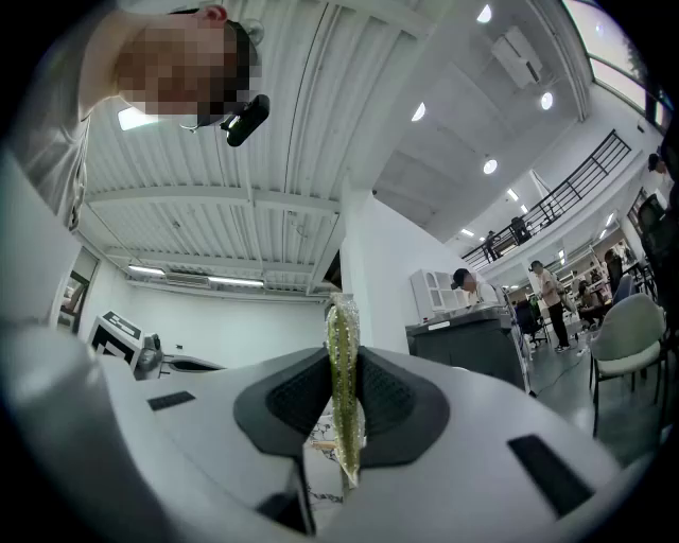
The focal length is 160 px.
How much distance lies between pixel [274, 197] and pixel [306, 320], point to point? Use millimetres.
3433mm.
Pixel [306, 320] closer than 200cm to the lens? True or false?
False.
